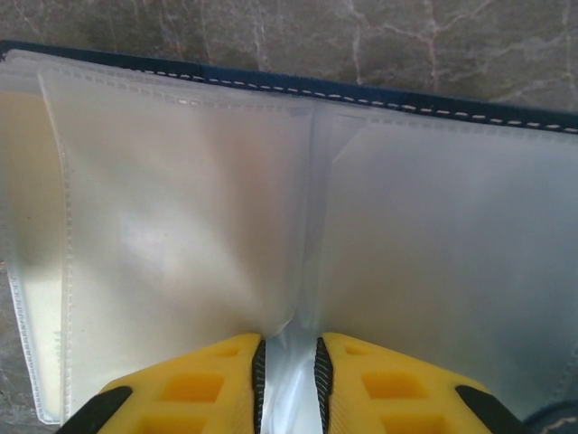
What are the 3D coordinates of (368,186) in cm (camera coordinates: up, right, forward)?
(0.6, 1.7, 7.8)

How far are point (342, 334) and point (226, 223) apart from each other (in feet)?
0.13

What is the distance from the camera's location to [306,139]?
3.10 inches

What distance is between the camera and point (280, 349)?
0.10 metres

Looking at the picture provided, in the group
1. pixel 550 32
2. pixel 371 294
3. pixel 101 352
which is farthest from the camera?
pixel 101 352

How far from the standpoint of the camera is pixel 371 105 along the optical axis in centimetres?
7.3

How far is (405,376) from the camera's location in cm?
7.0

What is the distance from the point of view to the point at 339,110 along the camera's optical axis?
75mm

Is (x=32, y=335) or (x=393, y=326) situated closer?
(x=393, y=326)

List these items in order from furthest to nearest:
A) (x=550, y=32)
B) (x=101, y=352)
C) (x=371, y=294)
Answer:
(x=101, y=352), (x=371, y=294), (x=550, y=32)

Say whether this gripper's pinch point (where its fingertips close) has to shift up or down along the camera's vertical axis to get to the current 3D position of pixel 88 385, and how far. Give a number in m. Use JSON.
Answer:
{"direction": "down", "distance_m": 0.023}

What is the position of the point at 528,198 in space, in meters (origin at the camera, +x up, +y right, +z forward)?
(0.003, 0.047, 0.070)

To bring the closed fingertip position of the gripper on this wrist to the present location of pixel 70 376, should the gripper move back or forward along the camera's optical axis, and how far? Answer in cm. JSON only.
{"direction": "forward", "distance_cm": 2.7}

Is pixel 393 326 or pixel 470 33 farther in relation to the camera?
pixel 393 326

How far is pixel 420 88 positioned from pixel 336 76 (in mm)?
17

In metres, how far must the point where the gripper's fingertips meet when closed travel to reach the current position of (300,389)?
0.01

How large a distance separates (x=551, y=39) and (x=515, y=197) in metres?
0.03

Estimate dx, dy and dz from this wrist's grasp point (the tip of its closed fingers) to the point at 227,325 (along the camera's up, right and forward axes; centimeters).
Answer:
(0.4, -1.8, 0.4)

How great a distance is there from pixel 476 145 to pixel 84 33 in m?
0.10

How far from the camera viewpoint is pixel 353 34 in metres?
0.07

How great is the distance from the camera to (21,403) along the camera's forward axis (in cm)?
14.4

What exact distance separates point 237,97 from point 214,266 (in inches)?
1.68

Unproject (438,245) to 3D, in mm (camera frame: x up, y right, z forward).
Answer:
(-7, 32, 77)

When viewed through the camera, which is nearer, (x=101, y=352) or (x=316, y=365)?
(x=316, y=365)

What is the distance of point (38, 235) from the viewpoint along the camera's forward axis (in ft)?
0.35

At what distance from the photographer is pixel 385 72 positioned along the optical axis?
72 millimetres

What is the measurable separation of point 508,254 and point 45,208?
0.12 metres
